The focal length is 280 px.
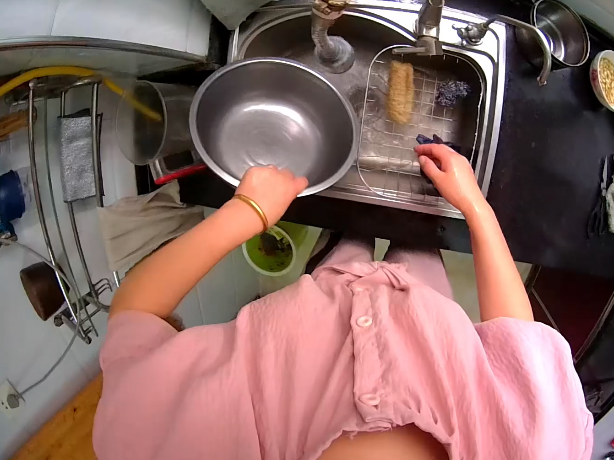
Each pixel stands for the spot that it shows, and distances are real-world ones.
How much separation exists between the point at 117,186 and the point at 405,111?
2.366 ft

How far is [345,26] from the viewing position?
58.5 centimetres

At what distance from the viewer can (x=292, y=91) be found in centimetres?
51.0

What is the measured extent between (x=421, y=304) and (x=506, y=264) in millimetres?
162

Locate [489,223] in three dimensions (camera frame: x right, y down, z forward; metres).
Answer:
(0.258, -0.007, 0.339)

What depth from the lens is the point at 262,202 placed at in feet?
1.220

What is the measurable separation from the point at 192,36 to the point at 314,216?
0.549m

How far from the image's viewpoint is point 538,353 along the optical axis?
6.77 inches

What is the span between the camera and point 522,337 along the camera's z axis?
7.69 inches

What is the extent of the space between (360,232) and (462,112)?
0.409 metres

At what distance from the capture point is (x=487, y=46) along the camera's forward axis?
0.362m

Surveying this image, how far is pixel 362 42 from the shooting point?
0.597m

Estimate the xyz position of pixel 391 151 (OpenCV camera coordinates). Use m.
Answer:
(0.212, -0.197, 0.667)

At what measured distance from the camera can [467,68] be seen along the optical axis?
0.477m

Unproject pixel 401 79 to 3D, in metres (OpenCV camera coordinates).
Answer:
(0.191, -0.308, 0.494)

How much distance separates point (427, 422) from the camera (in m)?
0.140
